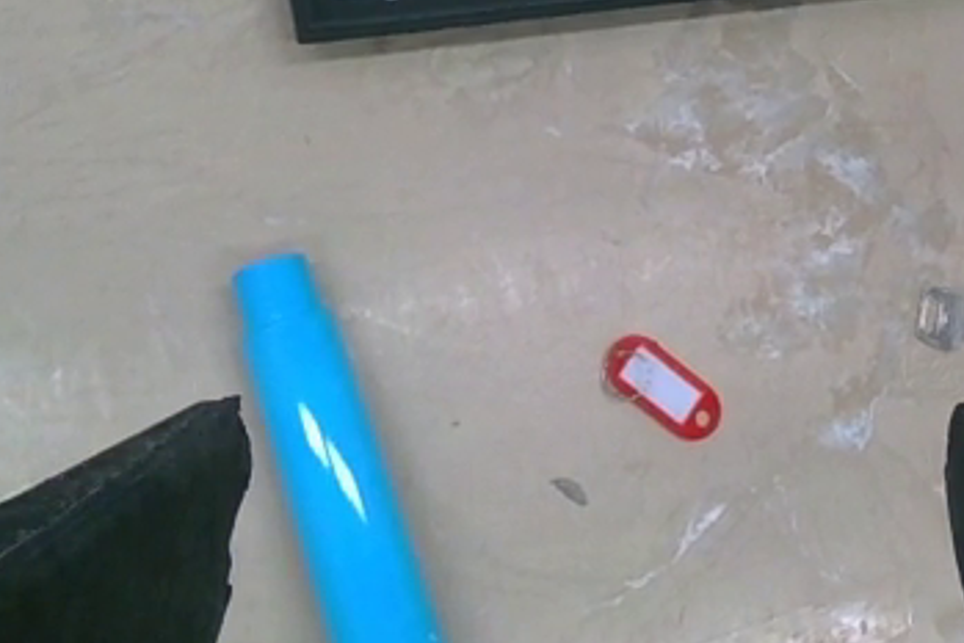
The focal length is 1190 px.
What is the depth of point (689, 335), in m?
0.44
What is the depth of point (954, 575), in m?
0.46
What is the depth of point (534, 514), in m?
0.41
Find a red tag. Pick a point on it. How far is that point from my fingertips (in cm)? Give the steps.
Where the fingertips would meet: at (595, 432), depth ≈ 14.8 cm
Red tag: at (653, 379), depth ≈ 43.3 cm
Forward = object depth − fingertip depth = 43.3 − 14.8 = 28.5 cm
Right of the fingertips ≈ 0.6 cm
Down from the fingertips ≈ 2.8 cm
Total distance = √(forward² + right² + down²) = √(28.5² + 0.6² + 2.8²) = 28.6 cm
